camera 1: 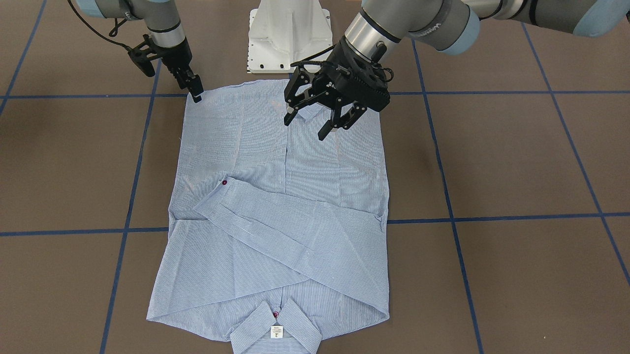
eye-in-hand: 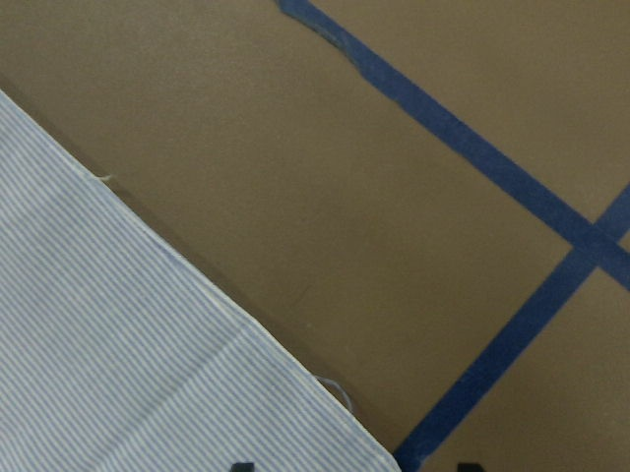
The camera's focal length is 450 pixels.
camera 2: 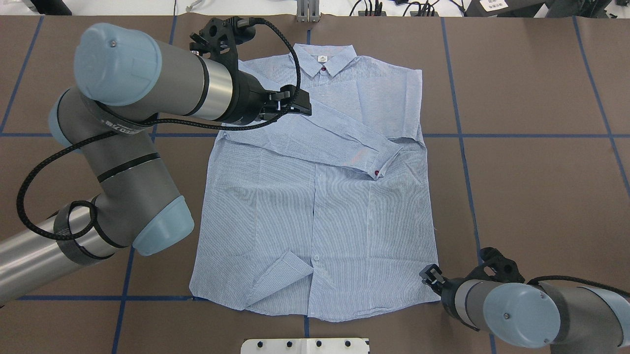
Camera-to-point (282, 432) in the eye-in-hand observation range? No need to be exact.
163 mm
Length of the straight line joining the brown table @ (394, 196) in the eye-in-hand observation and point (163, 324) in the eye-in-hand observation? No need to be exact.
99 mm
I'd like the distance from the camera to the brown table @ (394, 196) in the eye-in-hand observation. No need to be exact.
166 mm
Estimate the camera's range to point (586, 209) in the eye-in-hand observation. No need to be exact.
158 mm
